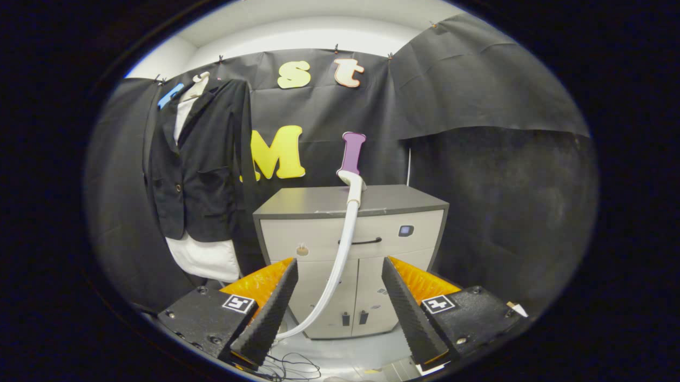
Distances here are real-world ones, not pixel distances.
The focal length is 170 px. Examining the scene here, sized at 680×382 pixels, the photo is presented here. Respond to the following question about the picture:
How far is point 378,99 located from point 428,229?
846 mm

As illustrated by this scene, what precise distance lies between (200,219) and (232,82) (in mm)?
508

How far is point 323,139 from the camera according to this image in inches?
34.75

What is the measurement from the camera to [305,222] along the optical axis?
1.334ft

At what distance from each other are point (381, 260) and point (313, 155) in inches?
26.43

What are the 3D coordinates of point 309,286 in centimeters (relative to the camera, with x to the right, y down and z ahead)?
(-9.7, 34.2, 46.2)

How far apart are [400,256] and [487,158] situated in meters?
0.508

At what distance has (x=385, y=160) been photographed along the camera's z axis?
929mm

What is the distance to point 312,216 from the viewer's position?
402mm

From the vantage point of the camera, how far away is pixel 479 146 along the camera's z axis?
1.547ft

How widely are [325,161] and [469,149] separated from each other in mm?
700

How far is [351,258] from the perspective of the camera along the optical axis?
0.456 metres

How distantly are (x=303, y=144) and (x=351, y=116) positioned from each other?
31.8 cm

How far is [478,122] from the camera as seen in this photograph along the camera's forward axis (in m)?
0.393

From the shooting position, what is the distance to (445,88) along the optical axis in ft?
1.535

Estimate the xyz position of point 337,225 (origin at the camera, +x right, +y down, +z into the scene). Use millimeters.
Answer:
(-7, 97, 418)

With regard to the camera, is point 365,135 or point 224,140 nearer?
point 224,140

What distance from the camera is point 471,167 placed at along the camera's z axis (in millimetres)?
525

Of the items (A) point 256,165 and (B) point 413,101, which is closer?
(B) point 413,101

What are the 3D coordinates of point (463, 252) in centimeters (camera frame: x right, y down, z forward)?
(53.7, 30.6, 56.7)

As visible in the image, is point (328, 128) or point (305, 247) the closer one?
point (305, 247)

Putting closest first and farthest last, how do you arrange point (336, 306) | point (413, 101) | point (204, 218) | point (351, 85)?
point (204, 218), point (336, 306), point (413, 101), point (351, 85)

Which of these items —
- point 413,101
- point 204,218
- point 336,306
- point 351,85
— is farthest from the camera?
point 351,85
